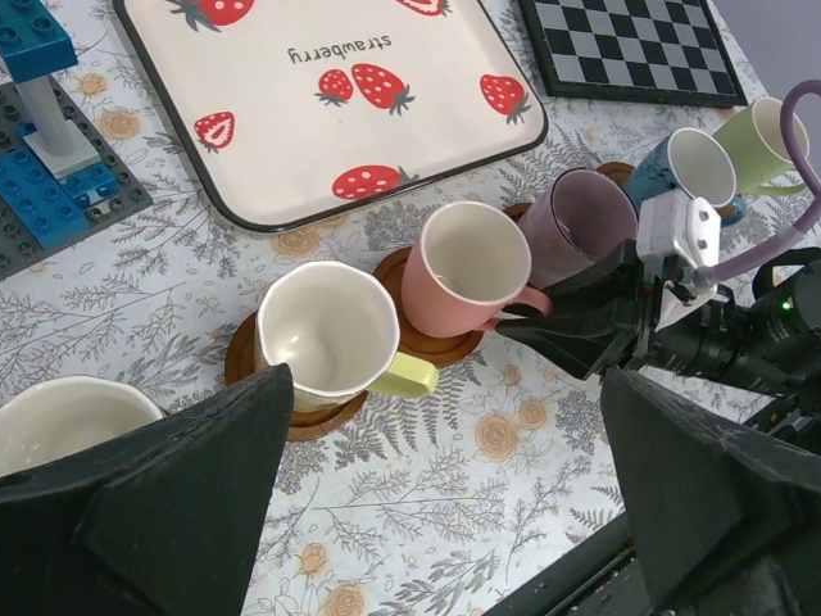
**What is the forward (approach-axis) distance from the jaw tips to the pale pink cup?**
23.4 centimetres

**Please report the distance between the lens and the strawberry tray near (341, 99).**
51.5 centimetres

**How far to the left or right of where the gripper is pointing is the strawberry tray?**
10.5 centimetres left

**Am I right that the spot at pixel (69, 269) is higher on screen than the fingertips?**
yes

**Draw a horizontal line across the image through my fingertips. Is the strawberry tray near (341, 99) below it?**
no

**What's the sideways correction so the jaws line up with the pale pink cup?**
1.4 centimetres right

